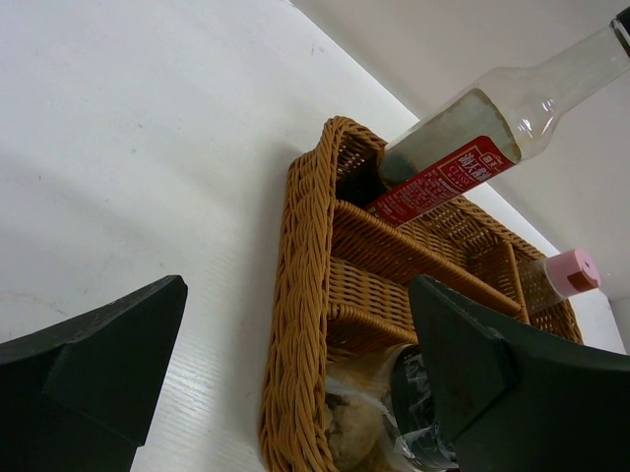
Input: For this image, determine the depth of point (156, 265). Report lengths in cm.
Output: 24.5
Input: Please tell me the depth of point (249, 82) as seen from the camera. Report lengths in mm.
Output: 382
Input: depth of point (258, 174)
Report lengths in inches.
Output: 13.2
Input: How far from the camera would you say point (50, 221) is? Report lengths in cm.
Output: 21.8
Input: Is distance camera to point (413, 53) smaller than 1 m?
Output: Yes.
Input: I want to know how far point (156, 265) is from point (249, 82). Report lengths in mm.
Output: 226
